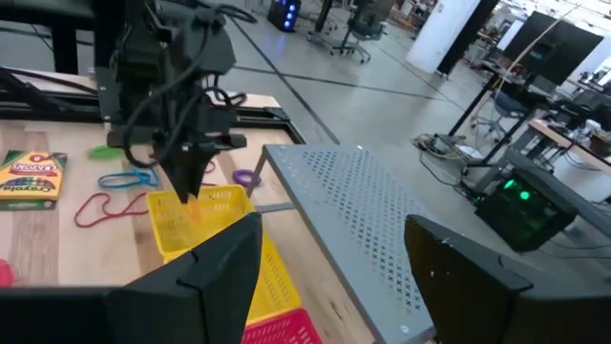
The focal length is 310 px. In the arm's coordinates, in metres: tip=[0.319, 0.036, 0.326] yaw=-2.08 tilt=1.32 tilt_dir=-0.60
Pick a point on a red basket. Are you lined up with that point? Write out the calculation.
Red basket: pixel (287, 329)
Going straight down, the gripper lands: below the picture
Offset right in the picture ~ 0.079 m
Offset up in the picture ~ 0.130 m
Picture right, in the arm's axes = (cos(yaw), sin(yaw)) = (cos(-2.08), sin(-2.08)) = (-0.487, -0.873)
Picture up, in the arm's axes = (-sin(yaw), cos(yaw)) = (0.873, -0.487)
Move = offset right * picture right + offset up * picture up = 0.079 * (-0.487, -0.873) + 0.130 * (0.873, -0.487) = (0.075, -0.132) m
New position = tip + move = (0.319, 0.036) + (0.075, -0.132) = (0.394, -0.096) m
Distance to move = sqrt(0.075**2 + (-0.132)**2) = 0.152 m
Lined up (within 0.02 m)? 0.152 >= 0.02, so no
